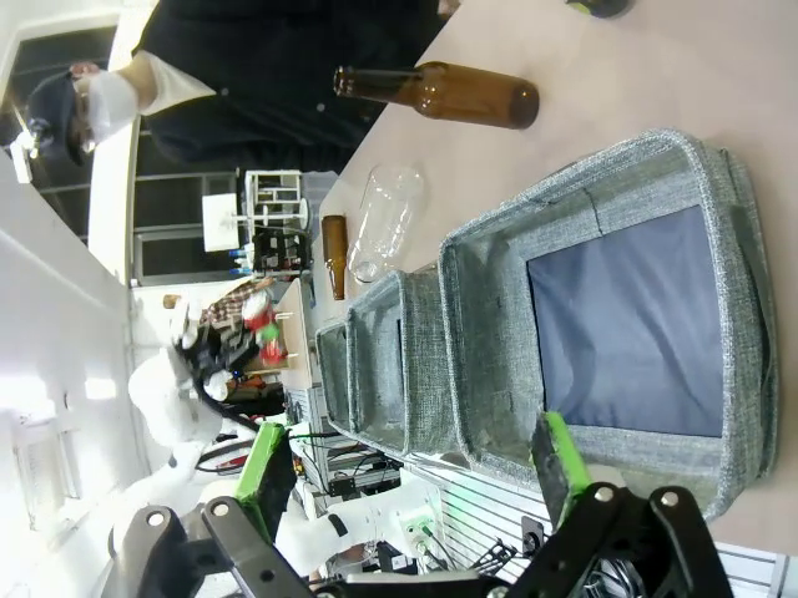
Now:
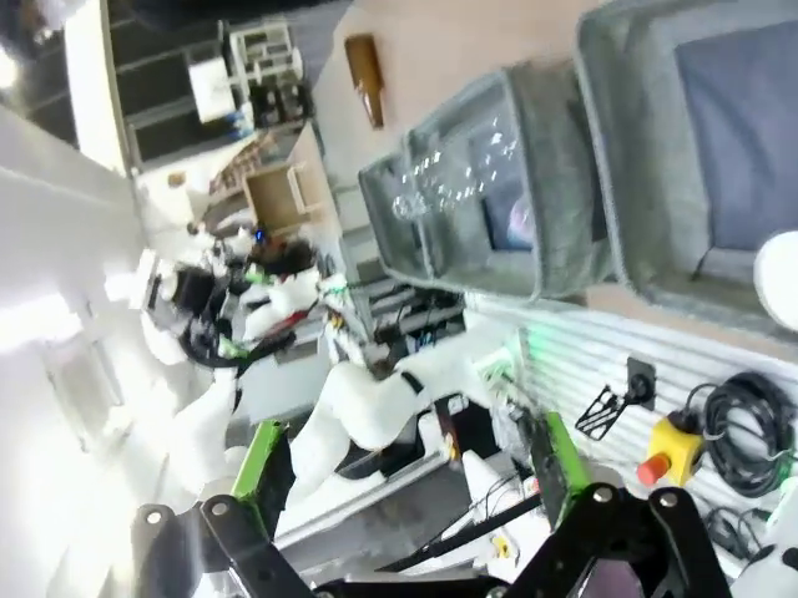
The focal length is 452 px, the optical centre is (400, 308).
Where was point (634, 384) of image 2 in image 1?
[526, 541]
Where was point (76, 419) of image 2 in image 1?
[31, 496]
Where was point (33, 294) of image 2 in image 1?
[16, 368]
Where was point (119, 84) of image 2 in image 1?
[136, 192]
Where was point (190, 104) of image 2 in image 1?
[198, 230]
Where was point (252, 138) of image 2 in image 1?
[249, 278]
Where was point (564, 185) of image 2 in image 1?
[436, 367]
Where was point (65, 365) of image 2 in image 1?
[31, 444]
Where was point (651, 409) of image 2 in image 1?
hidden
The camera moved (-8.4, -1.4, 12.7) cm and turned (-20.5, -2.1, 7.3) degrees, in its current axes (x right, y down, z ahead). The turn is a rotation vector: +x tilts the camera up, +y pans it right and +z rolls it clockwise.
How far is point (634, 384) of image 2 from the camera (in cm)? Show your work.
In image 1: (526, 541)
Lens distortion: too large to triangulate
Estimated depth ≈ 62.3 cm
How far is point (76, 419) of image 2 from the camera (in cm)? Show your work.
In image 1: (31, 496)
Lens distortion: too large to triangulate
Estimated depth ≈ 219.7 cm
